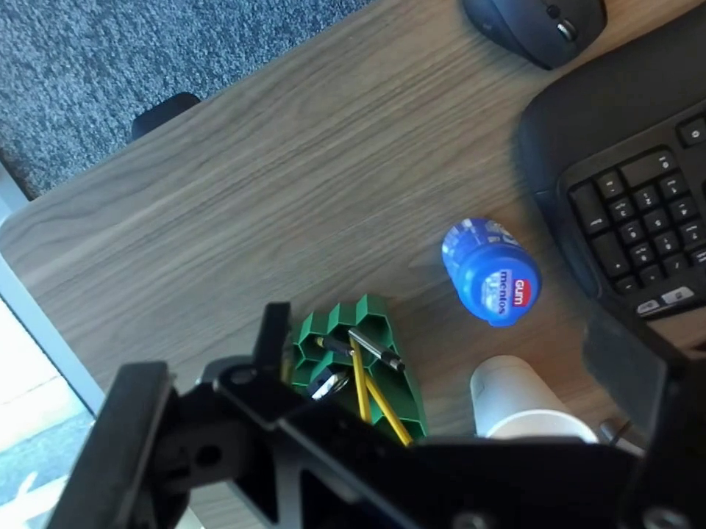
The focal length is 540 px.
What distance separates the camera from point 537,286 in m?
0.367

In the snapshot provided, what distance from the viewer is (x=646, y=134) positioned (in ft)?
1.307

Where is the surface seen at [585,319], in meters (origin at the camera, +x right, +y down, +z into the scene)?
(0.204, 0.048, 0.478)

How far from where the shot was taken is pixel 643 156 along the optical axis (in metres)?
0.399

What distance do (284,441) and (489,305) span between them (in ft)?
0.973

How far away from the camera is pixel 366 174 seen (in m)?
0.443

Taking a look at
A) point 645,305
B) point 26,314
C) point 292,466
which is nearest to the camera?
point 292,466

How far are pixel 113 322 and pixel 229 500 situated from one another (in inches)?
8.78

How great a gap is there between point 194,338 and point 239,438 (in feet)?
1.324

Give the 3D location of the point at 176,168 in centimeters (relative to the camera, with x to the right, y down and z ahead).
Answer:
(-14.7, -8.0, 44.4)

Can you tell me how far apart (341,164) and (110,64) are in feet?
2.992

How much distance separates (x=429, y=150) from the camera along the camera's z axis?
435 millimetres

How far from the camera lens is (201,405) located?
11.1 cm

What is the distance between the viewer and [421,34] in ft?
1.333

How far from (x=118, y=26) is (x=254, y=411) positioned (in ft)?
3.987

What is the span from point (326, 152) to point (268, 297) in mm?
139

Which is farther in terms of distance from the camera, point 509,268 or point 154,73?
point 154,73

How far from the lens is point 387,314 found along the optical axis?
18.11 inches

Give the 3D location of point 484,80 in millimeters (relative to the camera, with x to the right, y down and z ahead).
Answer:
(101, -142, 416)

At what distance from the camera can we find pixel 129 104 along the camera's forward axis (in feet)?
3.773

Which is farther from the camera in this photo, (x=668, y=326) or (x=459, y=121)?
(x=668, y=326)

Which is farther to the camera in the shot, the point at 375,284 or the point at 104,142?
the point at 104,142

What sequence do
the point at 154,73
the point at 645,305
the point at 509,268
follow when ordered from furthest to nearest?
the point at 154,73
the point at 645,305
the point at 509,268
